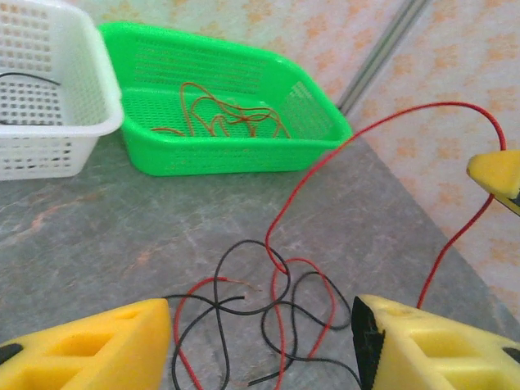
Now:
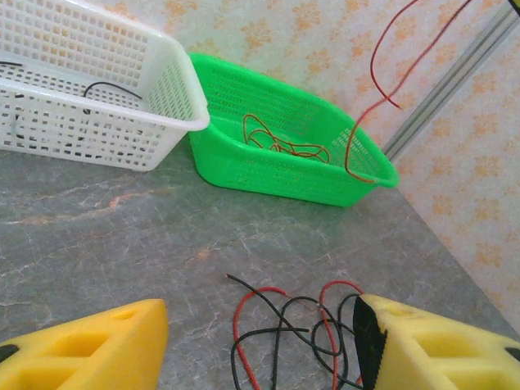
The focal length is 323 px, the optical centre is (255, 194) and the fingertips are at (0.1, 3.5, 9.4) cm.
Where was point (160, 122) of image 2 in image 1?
[65, 134]
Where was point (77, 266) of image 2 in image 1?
out of view
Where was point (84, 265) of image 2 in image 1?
[8, 302]
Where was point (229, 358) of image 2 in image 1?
[171, 364]
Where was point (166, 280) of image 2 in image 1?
[103, 297]
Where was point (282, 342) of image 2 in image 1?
[230, 334]
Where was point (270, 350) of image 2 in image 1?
[219, 345]
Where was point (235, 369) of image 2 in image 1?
[175, 374]
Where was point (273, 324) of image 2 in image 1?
[221, 318]
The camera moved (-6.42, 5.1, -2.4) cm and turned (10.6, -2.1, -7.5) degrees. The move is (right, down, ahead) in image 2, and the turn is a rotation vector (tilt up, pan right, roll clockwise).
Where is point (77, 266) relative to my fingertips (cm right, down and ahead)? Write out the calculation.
In image 1: out of view, so can't triangulate
Estimated depth ≈ 28.6 cm
Right of the camera ≈ -15.9 cm
Down from the camera ≈ 6.5 cm
Offset = (right, down, depth) - fingertips = (-15.9, 6.5, 28.6) - (0.1, 3.5, 9.4) = (-16.0, 3.0, 19.2) cm
Between the fingers? no
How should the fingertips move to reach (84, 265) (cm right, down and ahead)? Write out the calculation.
In image 1: (8, 302)
Lens distortion: small
With the camera's turn undone = (8, 302) rotated by (-10.6, 2.1, 7.5) degrees = (-7, 334)
Parallax in x = -7 - 84 = -91 px
Pixels from centre = -7 - 255 = -262 px
Depth = (focal length × move right - pixels from centre × move ahead) / parallax = (323 × (-6.42) - (-262) × (-2.4)) / (-91) = (-2073.66 - 628.8) / (-91) = -2702.46 / (-91) = 29.7 cm
Right of the camera ≈ -15.9 cm
Down from the camera ≈ 6.7 cm
Offset = (right, down, depth) - fingertips = (-15.9, 6.7, 29.7) - (0.1, 3.5, 9.4) = (-16.0, 3.2, 20.3) cm
Between the fingers? no
